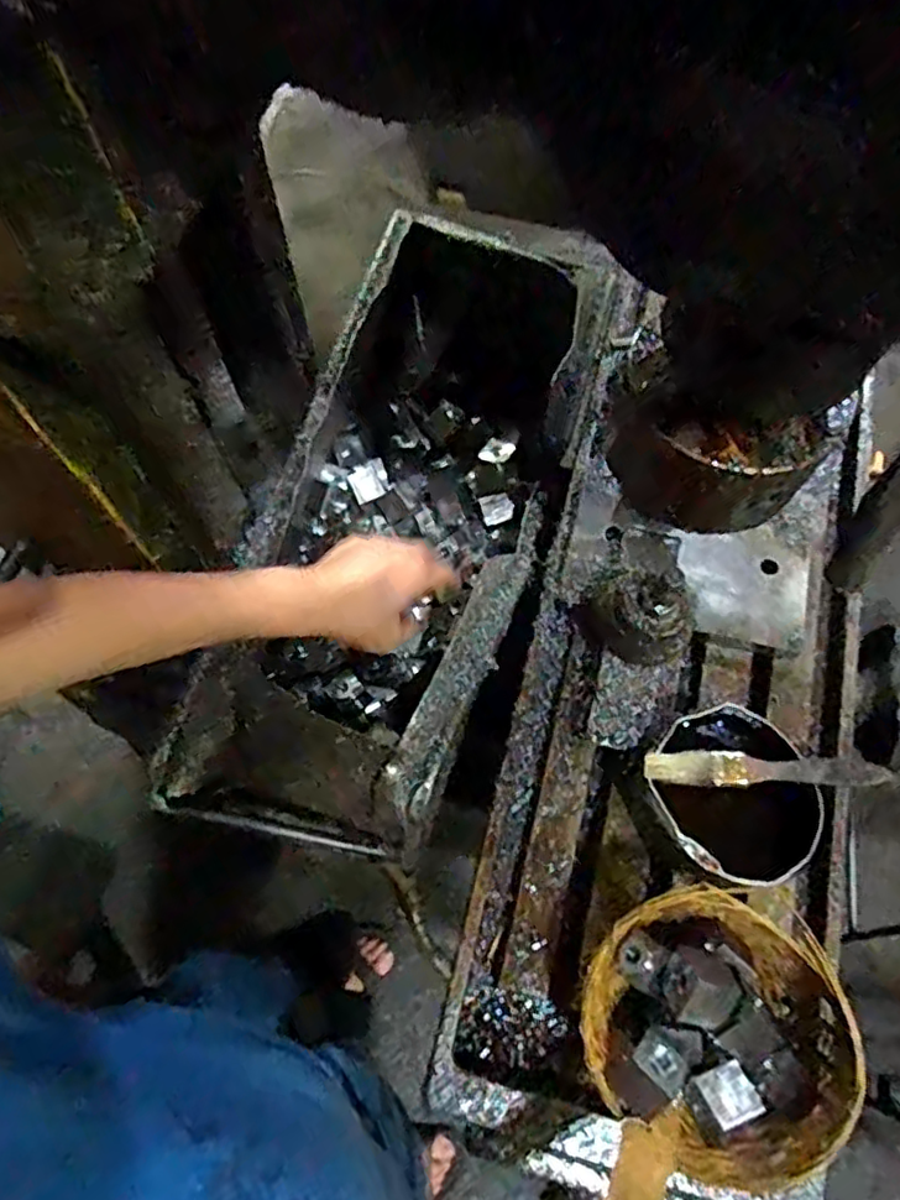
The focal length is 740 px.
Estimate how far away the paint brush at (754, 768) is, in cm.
46.5
